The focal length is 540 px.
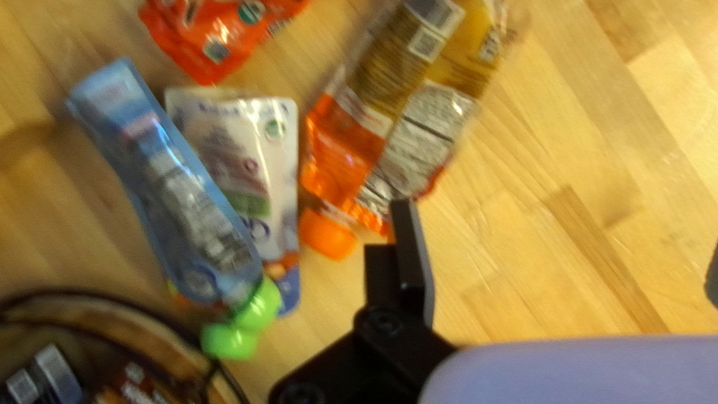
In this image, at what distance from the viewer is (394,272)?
0.12 metres

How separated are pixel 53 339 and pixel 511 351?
11.88 inches

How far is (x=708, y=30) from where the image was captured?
0.881ft

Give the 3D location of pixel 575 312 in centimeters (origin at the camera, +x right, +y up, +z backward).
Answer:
(12.2, -6.2, -30.8)

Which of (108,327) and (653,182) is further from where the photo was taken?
(108,327)

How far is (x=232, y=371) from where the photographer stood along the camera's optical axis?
0.34m

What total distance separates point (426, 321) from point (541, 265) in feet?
0.68

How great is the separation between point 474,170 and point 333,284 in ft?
0.34

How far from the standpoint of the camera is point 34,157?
31.7cm

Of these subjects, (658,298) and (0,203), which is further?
(0,203)

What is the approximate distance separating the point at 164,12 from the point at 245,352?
0.604ft

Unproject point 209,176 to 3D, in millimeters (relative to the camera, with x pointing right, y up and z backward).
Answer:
(-74, 13, -267)

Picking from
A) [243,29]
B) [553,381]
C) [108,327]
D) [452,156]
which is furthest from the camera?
[108,327]

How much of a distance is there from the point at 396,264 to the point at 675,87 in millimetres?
229

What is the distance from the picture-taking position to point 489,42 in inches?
10.03

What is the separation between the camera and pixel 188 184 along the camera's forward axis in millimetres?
261

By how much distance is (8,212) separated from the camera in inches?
12.88

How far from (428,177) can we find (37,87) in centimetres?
21.5

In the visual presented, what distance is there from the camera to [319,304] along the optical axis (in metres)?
0.32

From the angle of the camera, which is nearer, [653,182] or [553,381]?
[553,381]

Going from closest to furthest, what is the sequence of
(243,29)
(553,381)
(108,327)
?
(553,381), (243,29), (108,327)

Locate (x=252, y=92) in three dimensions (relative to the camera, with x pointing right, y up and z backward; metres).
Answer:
(-0.059, 0.060, -0.295)

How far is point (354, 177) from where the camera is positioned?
0.946 feet
